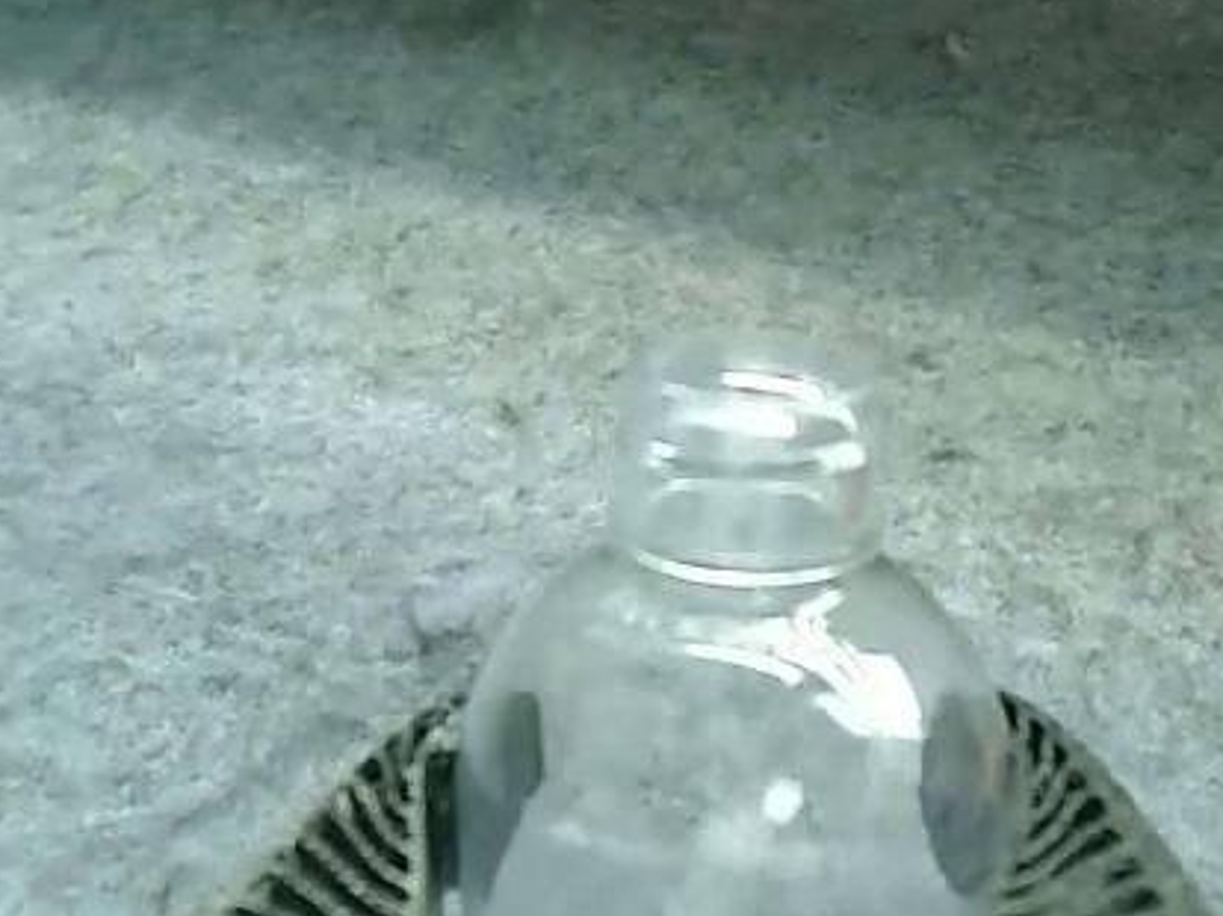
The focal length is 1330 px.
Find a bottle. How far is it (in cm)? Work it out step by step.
Position in the image: (734, 752)
Endpoints: (459, 750), (1002, 750)
Span in the image = 1002 − 459 = 543 px
True span ≈ 4.3 cm
Distance from the camera = focal length × true span / span in the image = 1330 × 4.3 / 543 = 10.5 cm
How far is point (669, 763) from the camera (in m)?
0.096
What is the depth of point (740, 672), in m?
0.098
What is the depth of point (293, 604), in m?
0.256
